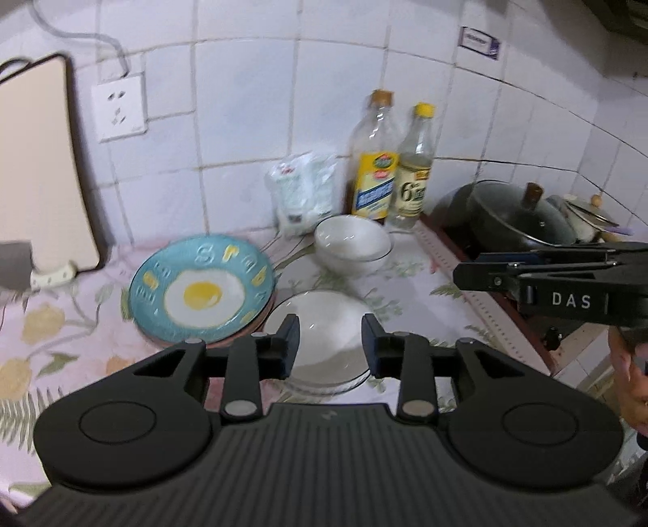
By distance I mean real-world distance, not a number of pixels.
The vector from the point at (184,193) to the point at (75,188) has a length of 19 centimeters.
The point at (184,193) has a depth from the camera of 46 centimeters.
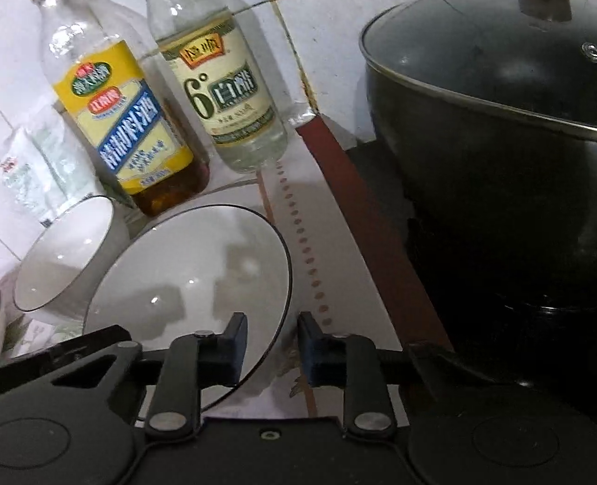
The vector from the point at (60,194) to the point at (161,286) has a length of 21 centimeters.
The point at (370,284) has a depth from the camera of 19 centimeters.
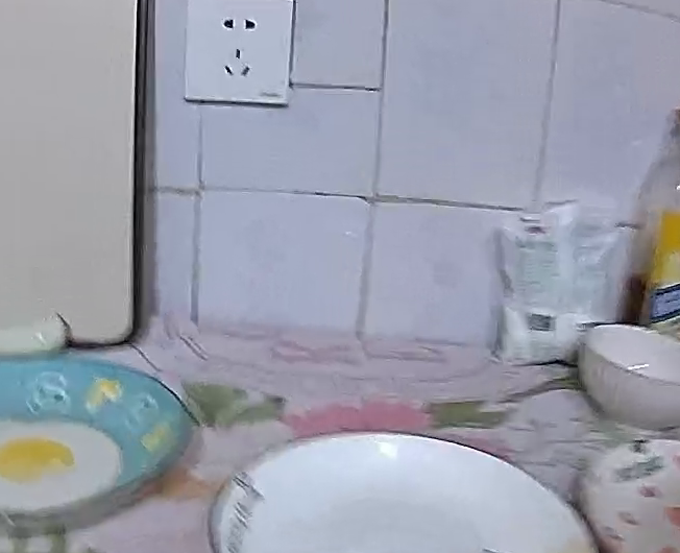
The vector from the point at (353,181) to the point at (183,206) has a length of 15 centimeters.
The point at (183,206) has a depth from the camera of 67 centimeters.
